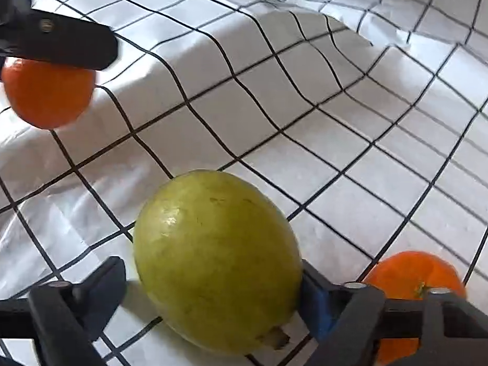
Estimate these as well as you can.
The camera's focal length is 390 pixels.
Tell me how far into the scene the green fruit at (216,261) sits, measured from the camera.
10.4 cm
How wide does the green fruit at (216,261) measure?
5.2 cm
